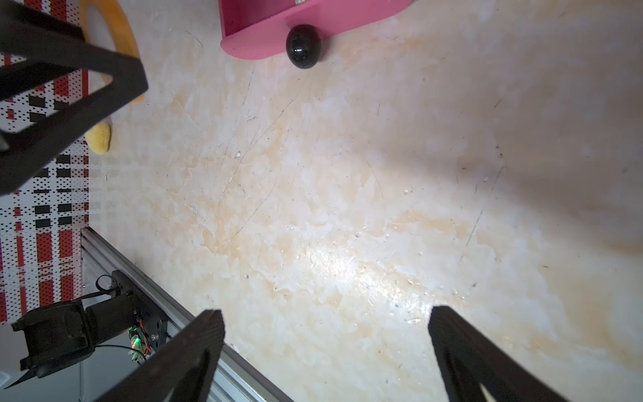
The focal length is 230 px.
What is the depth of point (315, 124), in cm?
22.4
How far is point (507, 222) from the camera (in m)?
0.15
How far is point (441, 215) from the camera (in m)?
0.17
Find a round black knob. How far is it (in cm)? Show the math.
Position in the image: (302, 41)
Opposite edges: (286, 46), (321, 46)
Apparent span = 321 - 286 = 35 px
Physical span ~ 2.9 cm
Distance from the camera = focal length * physical span / apparent span = 230 * 2.9 / 35 = 19.1 cm
